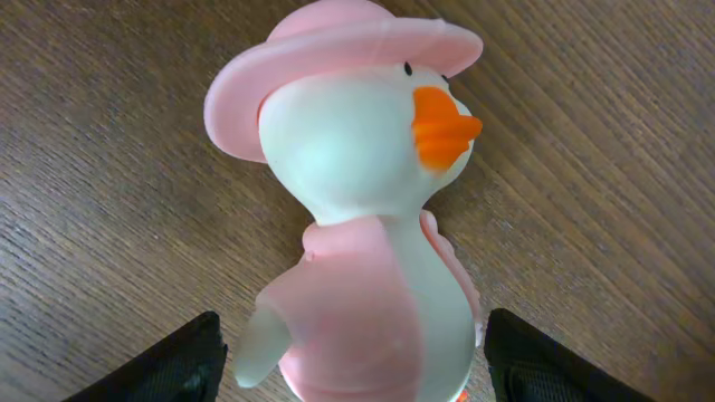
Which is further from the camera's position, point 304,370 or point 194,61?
point 194,61

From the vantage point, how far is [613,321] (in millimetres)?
138

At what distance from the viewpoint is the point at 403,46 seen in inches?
2.87

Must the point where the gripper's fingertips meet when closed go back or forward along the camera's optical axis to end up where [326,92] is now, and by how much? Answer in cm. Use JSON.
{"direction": "back", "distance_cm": 1.8}

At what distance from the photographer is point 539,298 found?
0.441 ft

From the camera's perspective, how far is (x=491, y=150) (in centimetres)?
12.8

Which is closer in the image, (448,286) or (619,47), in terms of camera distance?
(448,286)

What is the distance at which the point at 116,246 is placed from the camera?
11.8 centimetres

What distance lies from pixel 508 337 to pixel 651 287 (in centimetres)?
9.7

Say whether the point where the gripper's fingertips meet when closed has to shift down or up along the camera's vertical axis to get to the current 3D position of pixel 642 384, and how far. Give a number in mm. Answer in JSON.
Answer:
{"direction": "down", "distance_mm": 38}

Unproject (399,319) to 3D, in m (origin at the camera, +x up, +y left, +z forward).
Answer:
(-0.026, -0.009, 0.080)

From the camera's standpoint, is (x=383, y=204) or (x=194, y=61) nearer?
(x=383, y=204)

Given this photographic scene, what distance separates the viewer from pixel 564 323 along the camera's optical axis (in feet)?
0.447

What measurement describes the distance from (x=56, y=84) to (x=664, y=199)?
0.216m

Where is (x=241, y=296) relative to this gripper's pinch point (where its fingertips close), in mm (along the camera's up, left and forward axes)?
(1, 39, 28)

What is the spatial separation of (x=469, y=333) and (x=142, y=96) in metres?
0.121

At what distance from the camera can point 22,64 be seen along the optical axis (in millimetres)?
112

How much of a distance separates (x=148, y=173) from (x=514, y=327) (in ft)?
0.382

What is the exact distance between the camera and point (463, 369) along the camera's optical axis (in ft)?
0.286

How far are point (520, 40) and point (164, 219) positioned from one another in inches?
5.38

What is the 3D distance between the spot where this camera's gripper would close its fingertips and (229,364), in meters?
0.058

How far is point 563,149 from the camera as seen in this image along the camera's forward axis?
0.131 meters

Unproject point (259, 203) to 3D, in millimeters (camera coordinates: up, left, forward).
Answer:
(-1, 33, 122)

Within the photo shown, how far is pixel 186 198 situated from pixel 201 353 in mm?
56

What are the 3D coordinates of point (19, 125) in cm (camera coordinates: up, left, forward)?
(2.4, 10.7, 11.3)
